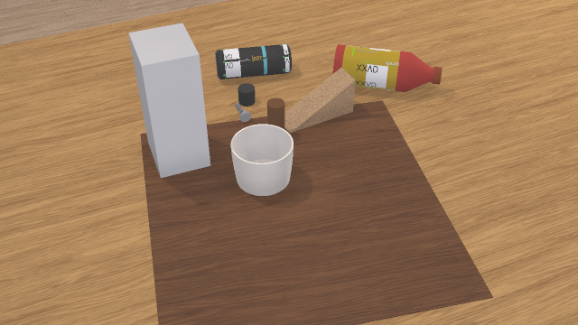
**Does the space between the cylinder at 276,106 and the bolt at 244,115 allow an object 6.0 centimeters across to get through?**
no

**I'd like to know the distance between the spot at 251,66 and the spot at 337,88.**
approximately 17.4 centimeters

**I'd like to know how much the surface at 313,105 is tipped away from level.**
approximately 28 degrees

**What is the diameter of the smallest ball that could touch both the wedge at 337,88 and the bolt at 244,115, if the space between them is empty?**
approximately 4.5 centimeters

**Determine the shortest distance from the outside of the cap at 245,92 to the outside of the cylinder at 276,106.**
approximately 7.3 centimeters

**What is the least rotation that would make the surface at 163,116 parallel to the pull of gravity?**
approximately 0 degrees

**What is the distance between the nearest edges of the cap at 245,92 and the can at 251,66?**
approximately 4.2 centimeters

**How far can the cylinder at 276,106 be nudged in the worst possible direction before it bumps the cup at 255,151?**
approximately 5.0 centimeters

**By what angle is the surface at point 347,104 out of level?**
approximately 90 degrees

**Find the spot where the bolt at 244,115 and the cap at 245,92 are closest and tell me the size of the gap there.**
approximately 1.1 centimeters

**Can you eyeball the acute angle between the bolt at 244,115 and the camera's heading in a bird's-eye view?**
approximately 26 degrees

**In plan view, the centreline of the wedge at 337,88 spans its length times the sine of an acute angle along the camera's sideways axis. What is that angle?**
approximately 61 degrees

